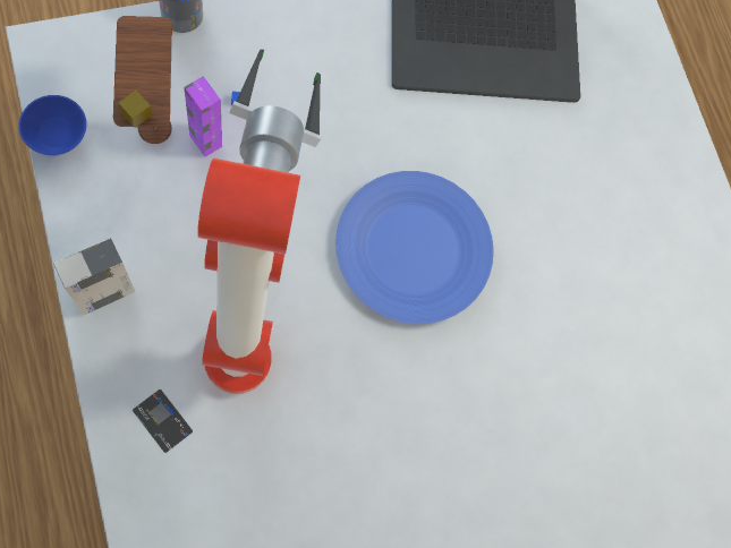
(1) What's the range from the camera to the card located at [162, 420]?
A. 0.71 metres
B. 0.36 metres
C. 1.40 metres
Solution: C
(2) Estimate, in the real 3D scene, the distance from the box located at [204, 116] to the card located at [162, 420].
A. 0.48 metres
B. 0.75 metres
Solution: A
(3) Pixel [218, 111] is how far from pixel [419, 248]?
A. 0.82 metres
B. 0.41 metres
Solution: B
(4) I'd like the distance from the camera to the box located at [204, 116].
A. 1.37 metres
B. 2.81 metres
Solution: A
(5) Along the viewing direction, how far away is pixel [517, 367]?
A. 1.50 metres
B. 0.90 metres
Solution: A
